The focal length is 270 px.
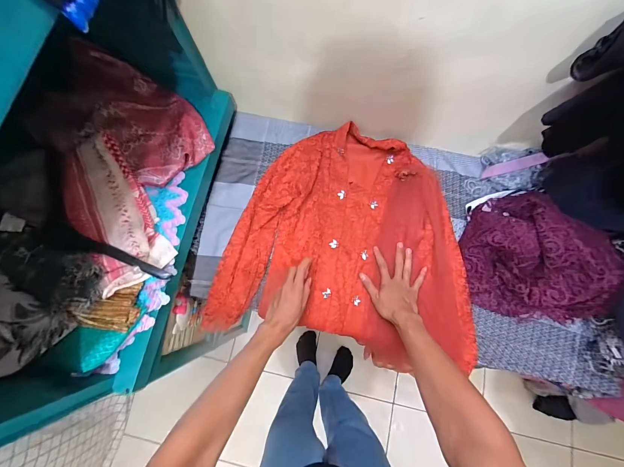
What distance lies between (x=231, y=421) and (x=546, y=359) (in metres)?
0.667

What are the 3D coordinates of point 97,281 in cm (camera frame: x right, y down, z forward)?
(-40.2, 9.0, 50.3)

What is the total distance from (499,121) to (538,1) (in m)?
0.213

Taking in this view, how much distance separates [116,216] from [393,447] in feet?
4.620

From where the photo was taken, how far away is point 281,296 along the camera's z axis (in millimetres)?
542

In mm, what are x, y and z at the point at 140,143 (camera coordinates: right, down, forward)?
(-385, -203, 604)

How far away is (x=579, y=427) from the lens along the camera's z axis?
113.2cm

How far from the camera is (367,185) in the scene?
0.687 meters

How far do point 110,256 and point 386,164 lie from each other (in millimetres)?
653

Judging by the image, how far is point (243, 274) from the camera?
0.638 meters

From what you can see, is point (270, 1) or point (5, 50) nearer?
point (5, 50)

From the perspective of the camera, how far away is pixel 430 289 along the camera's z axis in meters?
0.622

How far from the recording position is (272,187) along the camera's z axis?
67.0 cm

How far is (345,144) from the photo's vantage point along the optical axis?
68.7 cm

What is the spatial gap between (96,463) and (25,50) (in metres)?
1.547

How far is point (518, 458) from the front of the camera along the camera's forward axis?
27.7 centimetres

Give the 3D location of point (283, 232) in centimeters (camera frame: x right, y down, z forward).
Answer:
(-6.9, -0.1, 65.5)

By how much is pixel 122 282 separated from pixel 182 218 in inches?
6.54

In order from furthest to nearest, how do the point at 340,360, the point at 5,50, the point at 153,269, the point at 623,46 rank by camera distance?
the point at 340,360
the point at 153,269
the point at 623,46
the point at 5,50

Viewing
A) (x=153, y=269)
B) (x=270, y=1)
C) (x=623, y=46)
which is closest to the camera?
(x=623, y=46)

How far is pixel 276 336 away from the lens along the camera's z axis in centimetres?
50.2

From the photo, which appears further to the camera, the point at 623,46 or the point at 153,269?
the point at 153,269

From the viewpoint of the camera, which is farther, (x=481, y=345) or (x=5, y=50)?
(x=481, y=345)
